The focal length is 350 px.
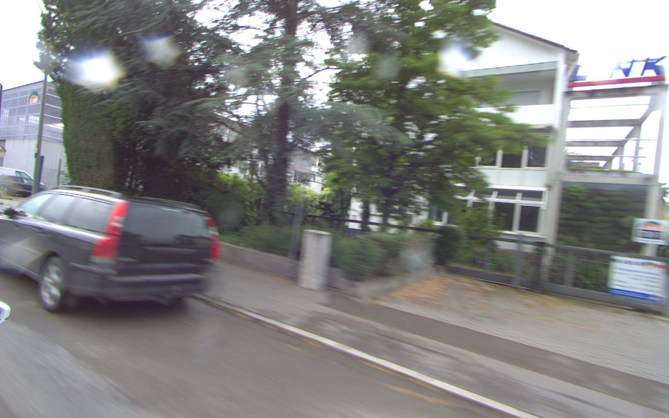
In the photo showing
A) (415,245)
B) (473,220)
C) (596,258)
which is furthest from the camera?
(473,220)

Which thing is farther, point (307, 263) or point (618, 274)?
point (618, 274)

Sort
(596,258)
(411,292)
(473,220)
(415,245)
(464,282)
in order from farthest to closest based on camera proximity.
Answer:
(473,220), (596,258), (464,282), (415,245), (411,292)

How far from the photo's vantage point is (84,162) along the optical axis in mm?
11650

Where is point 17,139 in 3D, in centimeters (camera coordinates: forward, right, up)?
(4624, -4149, 872)

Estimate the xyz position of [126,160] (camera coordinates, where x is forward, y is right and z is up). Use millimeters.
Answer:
(11398, -6728, 1498)

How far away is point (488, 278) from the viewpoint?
1080 centimetres

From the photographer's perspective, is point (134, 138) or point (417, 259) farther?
point (134, 138)

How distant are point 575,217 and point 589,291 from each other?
7.51 feet

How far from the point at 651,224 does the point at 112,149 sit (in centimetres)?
1522

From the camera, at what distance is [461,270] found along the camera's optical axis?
1129 cm

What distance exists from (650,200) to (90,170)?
17.5 meters

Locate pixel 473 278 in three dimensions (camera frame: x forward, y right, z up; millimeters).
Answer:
(10939, 4382, -2139)

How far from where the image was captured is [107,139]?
35.1 ft

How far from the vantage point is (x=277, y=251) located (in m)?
7.86

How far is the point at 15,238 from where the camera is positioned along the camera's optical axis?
16.1 ft

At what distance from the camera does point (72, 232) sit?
13.3 ft

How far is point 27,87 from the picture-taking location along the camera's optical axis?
4484 centimetres

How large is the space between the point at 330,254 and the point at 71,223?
4105 millimetres

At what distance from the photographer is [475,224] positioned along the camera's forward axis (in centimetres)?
1450

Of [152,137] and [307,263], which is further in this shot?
[152,137]

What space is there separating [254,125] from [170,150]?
622 cm

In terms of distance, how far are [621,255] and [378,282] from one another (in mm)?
7094
